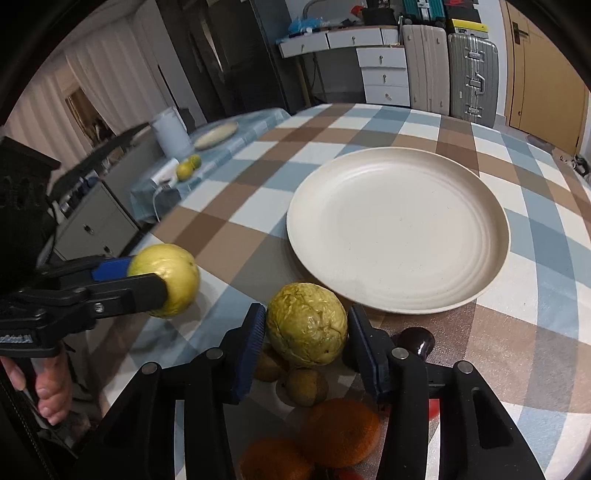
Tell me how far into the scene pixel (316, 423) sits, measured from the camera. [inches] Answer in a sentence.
That's 3.6 inches.
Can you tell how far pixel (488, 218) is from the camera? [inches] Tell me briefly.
About 6.3 inches from the camera.
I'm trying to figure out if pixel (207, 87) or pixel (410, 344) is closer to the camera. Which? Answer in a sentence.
Pixel (410, 344) sits closer.
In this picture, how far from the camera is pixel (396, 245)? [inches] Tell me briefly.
About 7.2 inches.
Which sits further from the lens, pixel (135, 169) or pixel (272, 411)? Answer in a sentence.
The farther one is pixel (135, 169).
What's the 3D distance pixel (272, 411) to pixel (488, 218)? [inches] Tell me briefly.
Somewhere around 9.6 inches.
